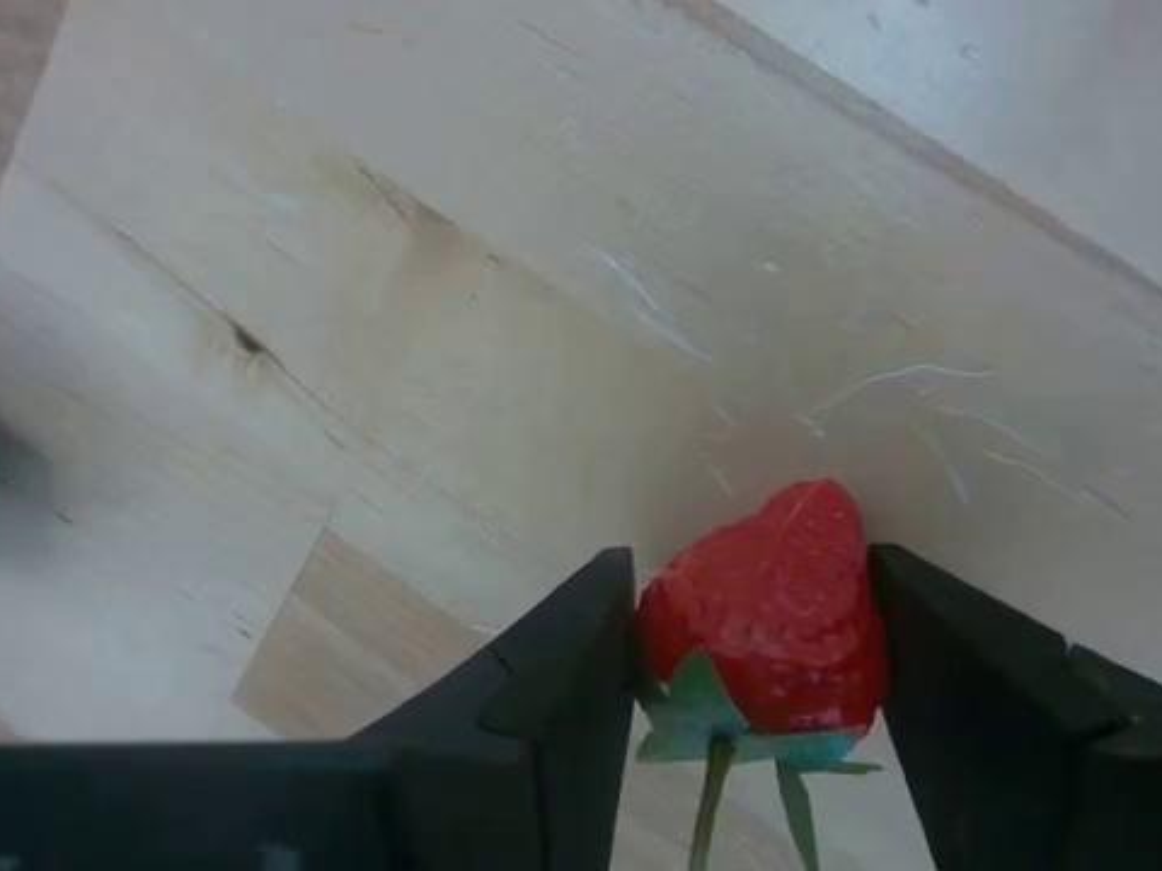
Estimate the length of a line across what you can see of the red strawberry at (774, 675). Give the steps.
True size ≈ 2.9 cm
Edge pixels: (643, 678), (888, 673)
Apparent size = √((888 - 643)² + (678 - 673)²) = 245 px
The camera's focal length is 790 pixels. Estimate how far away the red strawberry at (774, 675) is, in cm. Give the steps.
Depth = focal length × true size / apparent size = 790 × 2.9 / 245 = 9.4 cm
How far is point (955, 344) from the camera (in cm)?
10.3
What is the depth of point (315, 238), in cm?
11.6
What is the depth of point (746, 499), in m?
0.112
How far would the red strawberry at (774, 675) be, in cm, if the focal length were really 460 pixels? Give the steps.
Depth = focal length × true size / apparent size = 460 × 2.9 / 245 = 5.4 cm
